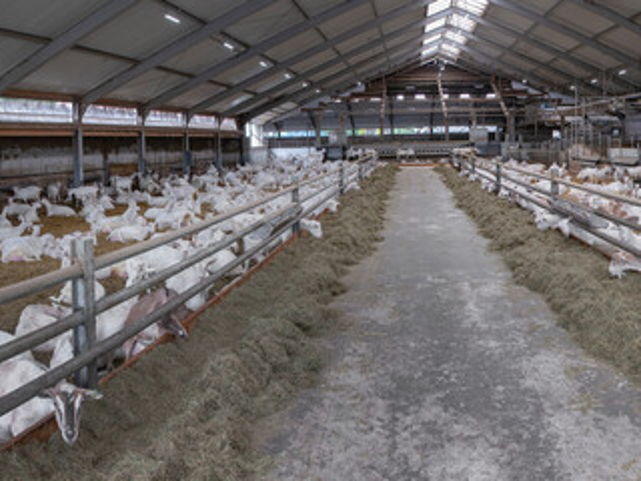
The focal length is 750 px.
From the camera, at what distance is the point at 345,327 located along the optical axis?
6631 mm

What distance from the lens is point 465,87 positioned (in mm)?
63424

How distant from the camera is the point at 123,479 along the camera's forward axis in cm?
364

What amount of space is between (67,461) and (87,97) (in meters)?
24.6

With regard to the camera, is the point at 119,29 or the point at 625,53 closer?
the point at 119,29

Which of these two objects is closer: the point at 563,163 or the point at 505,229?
the point at 505,229

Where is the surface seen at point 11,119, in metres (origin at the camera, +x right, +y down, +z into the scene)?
(-8.88, -3.55, 23.99)

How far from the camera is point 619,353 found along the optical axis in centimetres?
518

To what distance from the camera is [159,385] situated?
5.07 meters

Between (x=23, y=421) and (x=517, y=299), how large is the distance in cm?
468

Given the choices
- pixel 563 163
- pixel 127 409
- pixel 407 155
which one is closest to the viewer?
pixel 127 409

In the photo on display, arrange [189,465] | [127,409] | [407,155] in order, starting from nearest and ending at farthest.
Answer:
[189,465] → [127,409] → [407,155]

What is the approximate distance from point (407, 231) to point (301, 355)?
25.6ft

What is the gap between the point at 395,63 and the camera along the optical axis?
5483cm

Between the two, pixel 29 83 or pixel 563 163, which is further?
pixel 563 163

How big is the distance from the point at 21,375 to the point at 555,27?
3244 cm

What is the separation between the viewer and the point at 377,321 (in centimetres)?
683

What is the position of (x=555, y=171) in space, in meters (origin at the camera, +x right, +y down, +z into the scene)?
(6.75, -2.00, 20.87)

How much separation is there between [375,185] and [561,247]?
14.5m

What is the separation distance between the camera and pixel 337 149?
51759 mm

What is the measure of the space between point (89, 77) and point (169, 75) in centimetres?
462

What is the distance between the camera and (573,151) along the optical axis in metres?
36.3

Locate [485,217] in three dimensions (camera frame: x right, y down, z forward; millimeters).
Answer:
(3083, -432, 13773)
